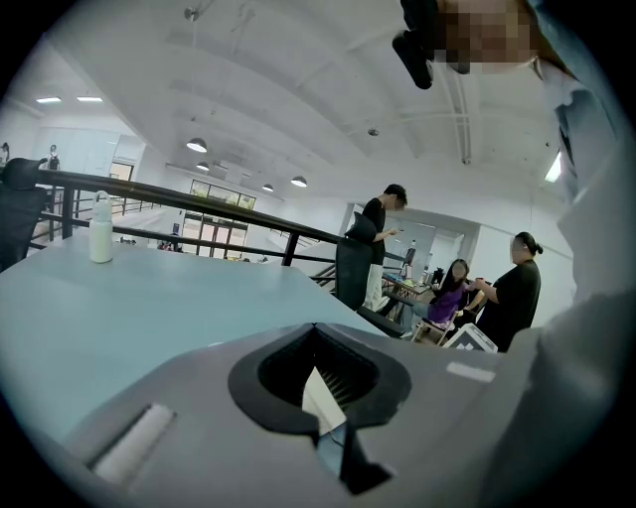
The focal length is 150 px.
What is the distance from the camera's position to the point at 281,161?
517.5cm

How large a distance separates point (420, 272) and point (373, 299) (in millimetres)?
3731

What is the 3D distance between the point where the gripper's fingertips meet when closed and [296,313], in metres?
0.386

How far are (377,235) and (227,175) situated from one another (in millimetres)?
6219

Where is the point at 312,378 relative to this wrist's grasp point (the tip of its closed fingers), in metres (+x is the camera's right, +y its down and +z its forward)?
(-0.010, 0.188, 0.123)

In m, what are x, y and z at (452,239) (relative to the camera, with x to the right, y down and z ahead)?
(4.056, -0.319, 3.459)

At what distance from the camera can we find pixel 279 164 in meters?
5.402

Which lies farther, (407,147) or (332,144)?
(332,144)

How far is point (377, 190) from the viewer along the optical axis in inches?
150.78

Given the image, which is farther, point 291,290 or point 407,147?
point 407,147

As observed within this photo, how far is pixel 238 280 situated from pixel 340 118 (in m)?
4.032

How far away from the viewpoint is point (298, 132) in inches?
140.70

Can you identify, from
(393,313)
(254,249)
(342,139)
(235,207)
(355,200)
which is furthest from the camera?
(355,200)

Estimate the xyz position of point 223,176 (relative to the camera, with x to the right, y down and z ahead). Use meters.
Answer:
(-3.675, -3.043, 5.232)

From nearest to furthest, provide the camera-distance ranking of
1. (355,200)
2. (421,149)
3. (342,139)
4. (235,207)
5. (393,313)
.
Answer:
(235,207), (393,313), (421,149), (342,139), (355,200)

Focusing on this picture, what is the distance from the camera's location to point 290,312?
454mm

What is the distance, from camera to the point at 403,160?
10.741ft

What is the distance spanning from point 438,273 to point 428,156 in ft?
10.465

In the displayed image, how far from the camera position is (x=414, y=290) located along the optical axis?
4.813 feet

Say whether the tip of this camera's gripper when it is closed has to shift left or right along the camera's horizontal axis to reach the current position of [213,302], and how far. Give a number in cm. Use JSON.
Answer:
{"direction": "left", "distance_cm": 28.7}

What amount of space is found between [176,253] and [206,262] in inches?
6.10

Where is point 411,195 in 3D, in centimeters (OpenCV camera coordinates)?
(237.6, -132.2, 313.8)

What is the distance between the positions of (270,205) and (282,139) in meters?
3.006

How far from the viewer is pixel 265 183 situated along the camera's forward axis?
6074mm

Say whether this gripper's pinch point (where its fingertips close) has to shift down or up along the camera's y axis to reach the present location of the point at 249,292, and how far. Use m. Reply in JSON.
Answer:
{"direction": "down", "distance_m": 0.092}

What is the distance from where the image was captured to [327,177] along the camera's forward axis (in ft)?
17.303

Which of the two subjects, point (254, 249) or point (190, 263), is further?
point (254, 249)
